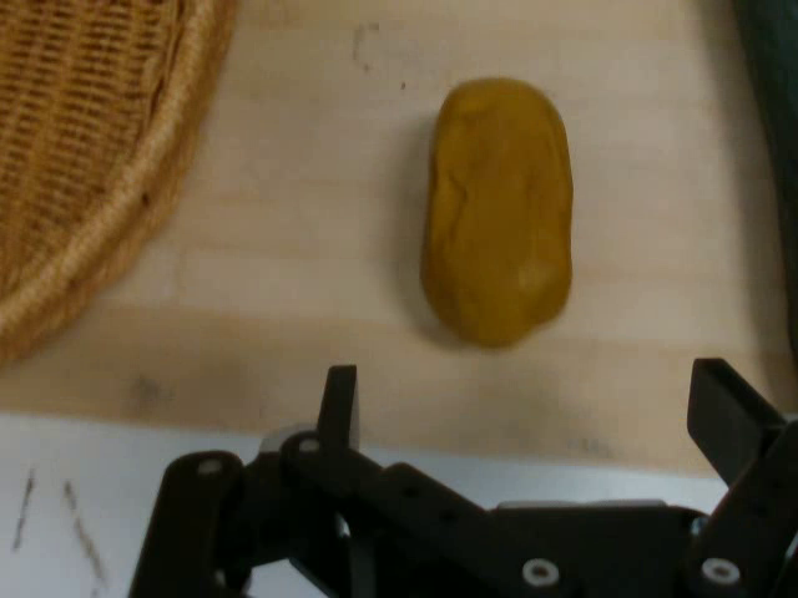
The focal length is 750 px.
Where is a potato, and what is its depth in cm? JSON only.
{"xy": [500, 208], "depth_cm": 23.6}
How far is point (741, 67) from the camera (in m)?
0.298
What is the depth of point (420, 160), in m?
0.295
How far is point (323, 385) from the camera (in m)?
0.275
